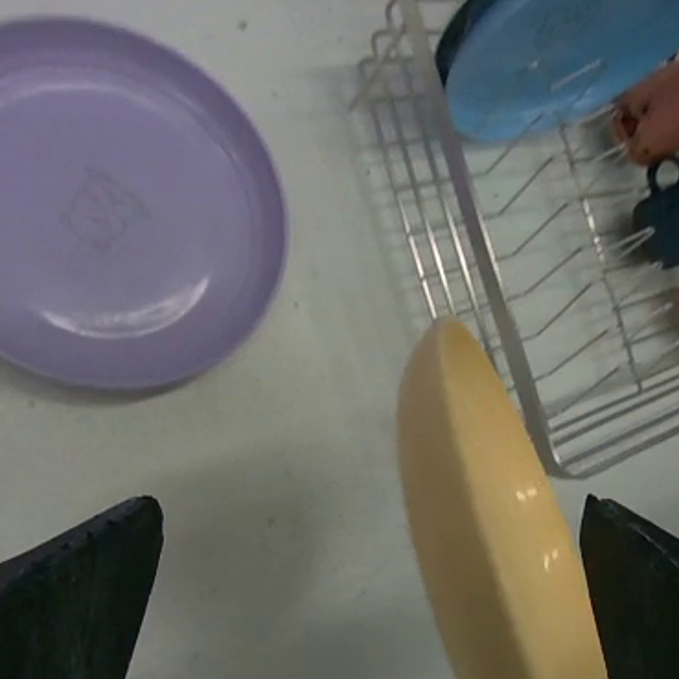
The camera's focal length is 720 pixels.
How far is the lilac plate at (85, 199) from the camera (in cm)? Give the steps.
Physical size ≈ 19.3 cm
Edges: (31, 368), (141, 36)
Size in pixels = √((141 − 31)² + (368 − 36)²) = 350 px
Distance from the camera = focal length × physical size / size in pixels = 720 × 19.3 / 350 = 39.7 cm
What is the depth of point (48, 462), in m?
0.367
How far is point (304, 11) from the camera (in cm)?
47.7
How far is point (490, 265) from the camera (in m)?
0.407
